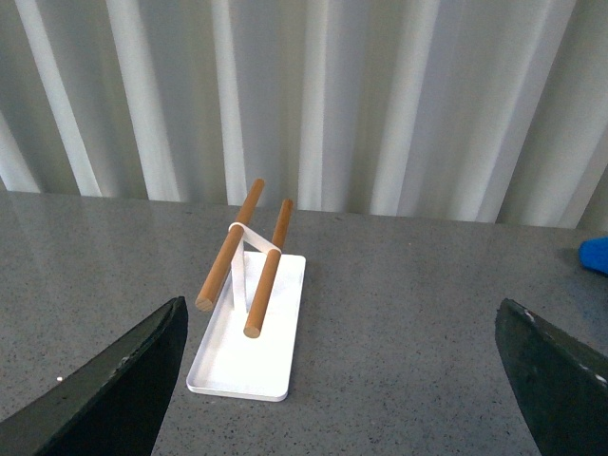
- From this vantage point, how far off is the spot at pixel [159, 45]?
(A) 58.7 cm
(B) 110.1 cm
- (A) 58.7 cm
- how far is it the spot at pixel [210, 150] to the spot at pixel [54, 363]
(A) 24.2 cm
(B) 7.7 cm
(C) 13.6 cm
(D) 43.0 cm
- (D) 43.0 cm
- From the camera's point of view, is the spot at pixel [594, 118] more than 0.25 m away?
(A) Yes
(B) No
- (A) Yes
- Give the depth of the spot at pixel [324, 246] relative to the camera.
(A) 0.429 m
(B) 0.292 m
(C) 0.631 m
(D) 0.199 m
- (C) 0.631 m
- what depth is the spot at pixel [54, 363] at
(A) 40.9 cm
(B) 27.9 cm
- (A) 40.9 cm
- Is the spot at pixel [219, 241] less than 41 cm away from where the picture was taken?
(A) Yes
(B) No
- (B) No
